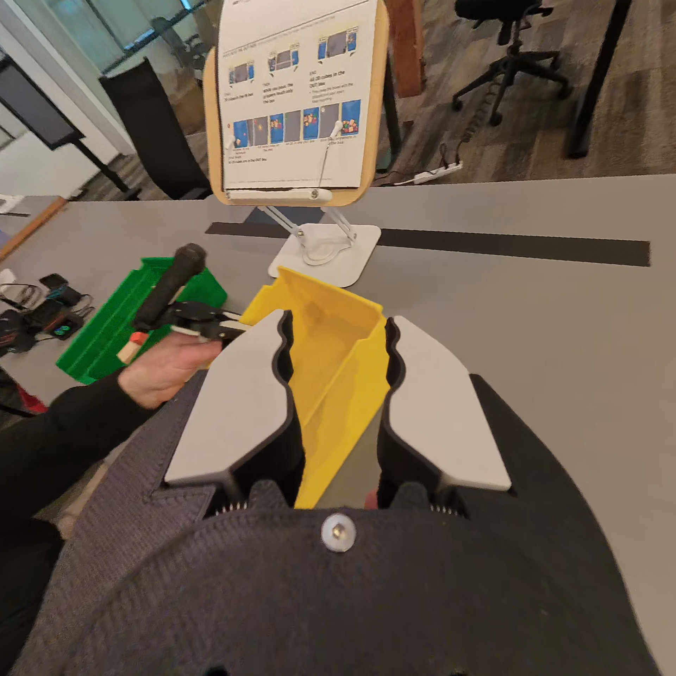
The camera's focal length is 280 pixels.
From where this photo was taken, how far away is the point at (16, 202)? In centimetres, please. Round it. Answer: Its depth is about 180 cm.
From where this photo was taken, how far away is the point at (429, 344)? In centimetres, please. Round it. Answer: Its depth is about 10 cm.
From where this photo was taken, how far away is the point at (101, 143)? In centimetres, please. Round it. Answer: Its depth is about 429 cm.
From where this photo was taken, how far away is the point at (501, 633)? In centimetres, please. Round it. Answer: Its depth is about 4 cm.
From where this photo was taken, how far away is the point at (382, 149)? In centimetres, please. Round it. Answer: Its depth is about 207 cm.
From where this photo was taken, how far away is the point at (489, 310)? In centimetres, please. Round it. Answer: Its depth is about 42 cm.
